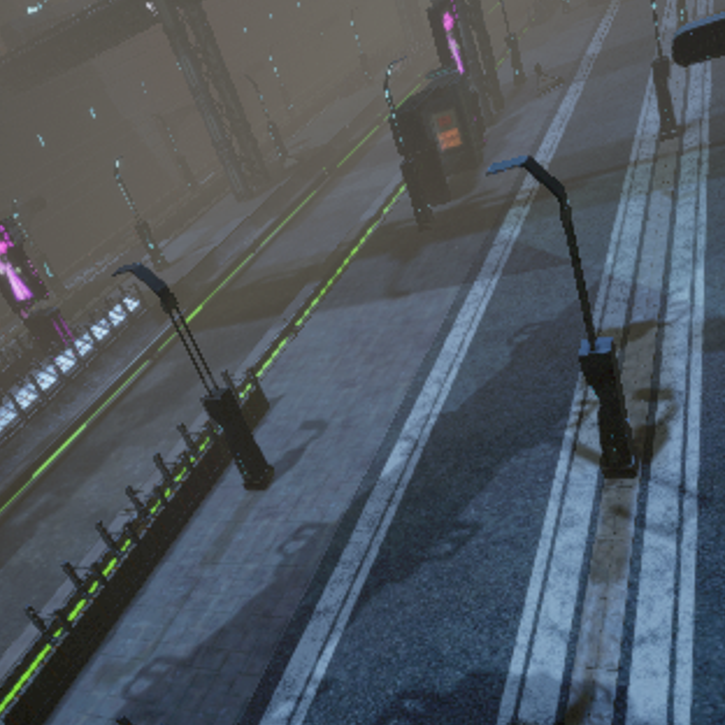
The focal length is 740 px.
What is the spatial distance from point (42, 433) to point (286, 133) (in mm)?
39272

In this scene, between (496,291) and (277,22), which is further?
(277,22)

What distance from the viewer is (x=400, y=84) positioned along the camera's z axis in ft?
201

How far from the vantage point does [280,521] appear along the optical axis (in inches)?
601

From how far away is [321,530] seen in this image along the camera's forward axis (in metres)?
14.6

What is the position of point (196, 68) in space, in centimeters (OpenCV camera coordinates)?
(-902, -1537, 4012)

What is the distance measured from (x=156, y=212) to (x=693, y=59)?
131 feet

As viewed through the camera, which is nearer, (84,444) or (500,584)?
(500,584)

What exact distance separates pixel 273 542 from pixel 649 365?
834 cm

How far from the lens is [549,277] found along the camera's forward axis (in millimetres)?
21074

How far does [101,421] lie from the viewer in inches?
1021

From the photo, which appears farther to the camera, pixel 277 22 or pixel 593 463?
pixel 277 22

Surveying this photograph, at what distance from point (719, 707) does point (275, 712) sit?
5.96 metres

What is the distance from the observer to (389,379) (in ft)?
62.6

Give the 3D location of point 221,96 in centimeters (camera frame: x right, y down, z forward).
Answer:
(-825, -1495, 4321)

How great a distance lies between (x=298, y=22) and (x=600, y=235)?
217 ft

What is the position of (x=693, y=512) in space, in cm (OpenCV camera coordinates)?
(500, 238, 1213)

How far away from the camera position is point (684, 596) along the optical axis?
10.8 meters

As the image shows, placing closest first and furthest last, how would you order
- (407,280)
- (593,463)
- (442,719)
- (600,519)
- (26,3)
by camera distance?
(442,719) < (600,519) < (593,463) < (407,280) < (26,3)

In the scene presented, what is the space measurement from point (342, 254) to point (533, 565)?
19.9m

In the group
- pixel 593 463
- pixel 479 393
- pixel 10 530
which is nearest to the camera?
pixel 593 463

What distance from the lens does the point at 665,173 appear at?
24577 mm

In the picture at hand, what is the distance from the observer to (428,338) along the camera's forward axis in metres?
20.4
